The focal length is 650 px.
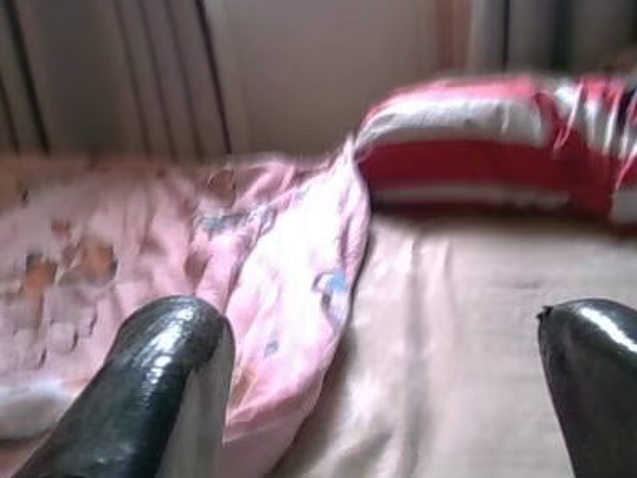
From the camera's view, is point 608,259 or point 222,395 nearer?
point 222,395

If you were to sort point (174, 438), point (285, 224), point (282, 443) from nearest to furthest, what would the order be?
point (174, 438)
point (282, 443)
point (285, 224)

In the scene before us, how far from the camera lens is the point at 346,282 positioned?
0.72 m

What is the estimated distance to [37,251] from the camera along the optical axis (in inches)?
38.89

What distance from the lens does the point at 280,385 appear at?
0.53 meters

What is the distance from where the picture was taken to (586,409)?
3.42 inches

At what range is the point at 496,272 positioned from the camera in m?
0.81

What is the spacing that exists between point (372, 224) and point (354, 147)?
0.521 feet

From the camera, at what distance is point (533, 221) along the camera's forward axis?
0.96m

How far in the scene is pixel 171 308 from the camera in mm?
95

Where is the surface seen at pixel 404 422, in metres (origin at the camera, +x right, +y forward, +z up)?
(0.073, 0.539, -0.157)

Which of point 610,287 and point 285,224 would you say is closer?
point 610,287

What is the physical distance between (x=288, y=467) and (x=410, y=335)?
0.24m

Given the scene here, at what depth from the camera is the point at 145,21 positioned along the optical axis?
1.46 m

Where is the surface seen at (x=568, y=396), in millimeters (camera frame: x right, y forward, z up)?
(38, 94, -24)

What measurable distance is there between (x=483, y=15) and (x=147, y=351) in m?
1.37

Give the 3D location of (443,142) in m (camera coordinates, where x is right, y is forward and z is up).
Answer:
(0.191, 0.996, 0.146)

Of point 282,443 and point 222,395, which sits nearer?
point 222,395

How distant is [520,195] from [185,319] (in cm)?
93.1

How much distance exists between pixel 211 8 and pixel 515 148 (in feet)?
2.57

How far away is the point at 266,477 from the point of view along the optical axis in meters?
0.47

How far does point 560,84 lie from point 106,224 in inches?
29.37

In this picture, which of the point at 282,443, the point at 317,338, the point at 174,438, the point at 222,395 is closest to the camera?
the point at 174,438
